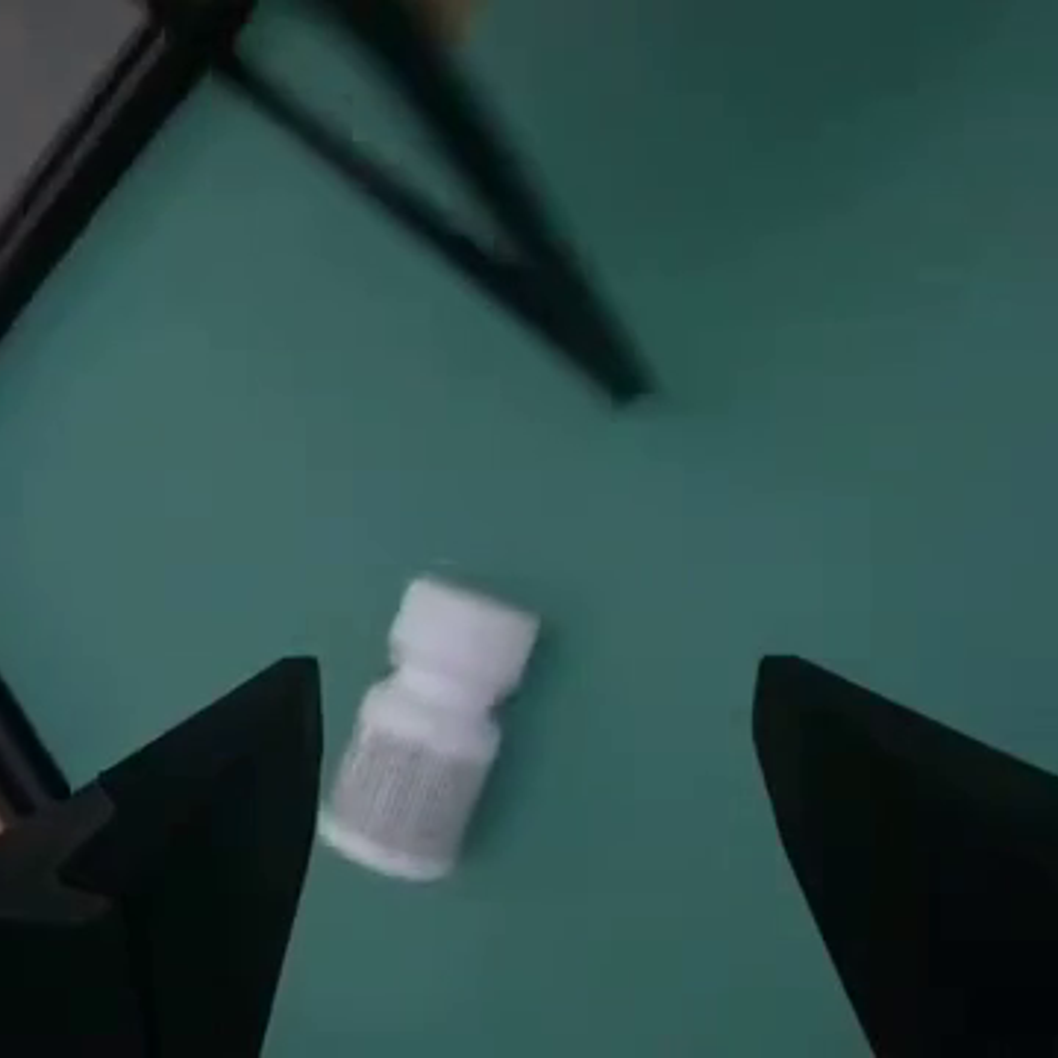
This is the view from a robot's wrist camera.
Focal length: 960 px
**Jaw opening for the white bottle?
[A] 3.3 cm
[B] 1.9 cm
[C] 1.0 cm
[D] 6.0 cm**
[A] 3.3 cm

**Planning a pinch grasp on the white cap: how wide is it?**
2.0 cm

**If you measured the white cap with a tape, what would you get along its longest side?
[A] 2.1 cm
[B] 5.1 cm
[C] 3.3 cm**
[C] 3.3 cm

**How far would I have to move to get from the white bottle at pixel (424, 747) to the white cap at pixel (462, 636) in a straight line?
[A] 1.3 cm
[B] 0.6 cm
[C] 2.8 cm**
[C] 2.8 cm

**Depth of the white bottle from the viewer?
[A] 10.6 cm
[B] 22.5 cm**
[B] 22.5 cm

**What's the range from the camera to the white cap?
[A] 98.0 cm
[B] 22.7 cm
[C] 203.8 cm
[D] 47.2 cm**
[B] 22.7 cm

